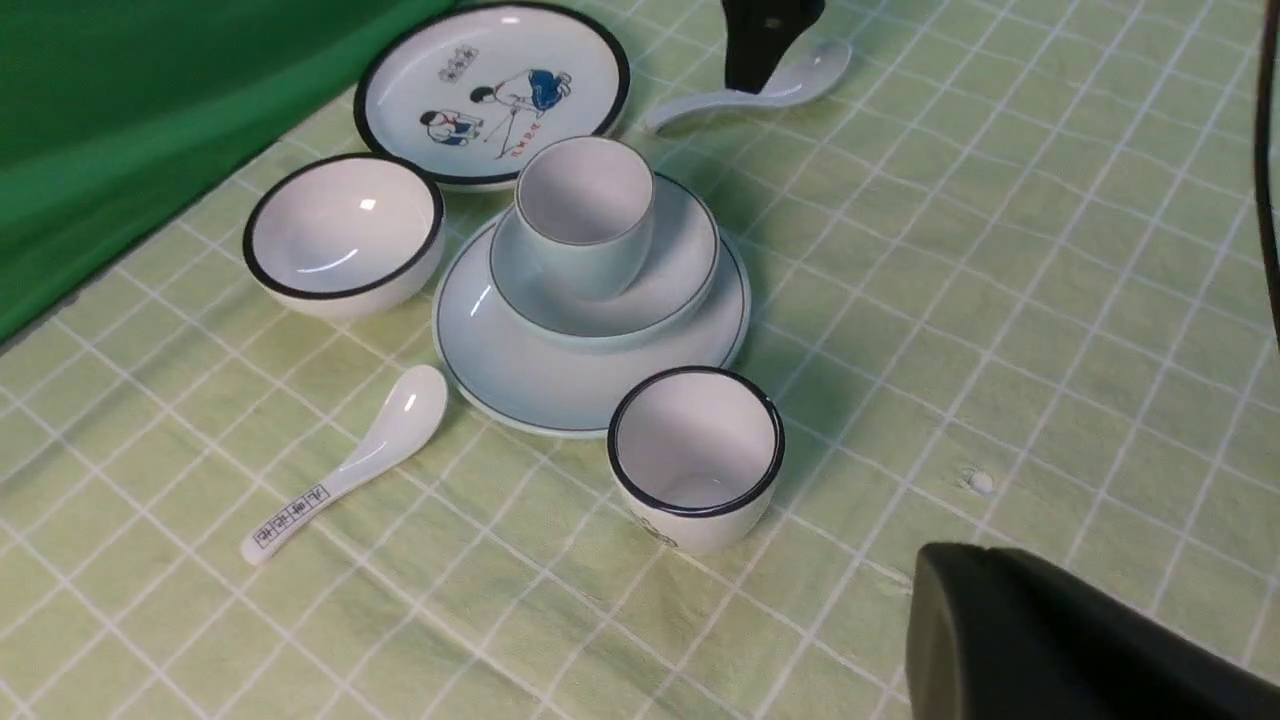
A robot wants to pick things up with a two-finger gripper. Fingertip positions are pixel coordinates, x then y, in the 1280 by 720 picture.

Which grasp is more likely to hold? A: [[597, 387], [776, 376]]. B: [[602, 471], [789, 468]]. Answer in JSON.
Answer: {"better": "B", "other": "slips"}

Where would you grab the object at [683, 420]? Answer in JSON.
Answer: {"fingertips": [[601, 487], [791, 482]]}

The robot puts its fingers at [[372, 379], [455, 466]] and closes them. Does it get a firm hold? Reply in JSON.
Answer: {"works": true}

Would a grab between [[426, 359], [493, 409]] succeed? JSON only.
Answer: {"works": false, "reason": "slips"}

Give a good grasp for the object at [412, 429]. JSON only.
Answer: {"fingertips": [[381, 394], [441, 453]]}

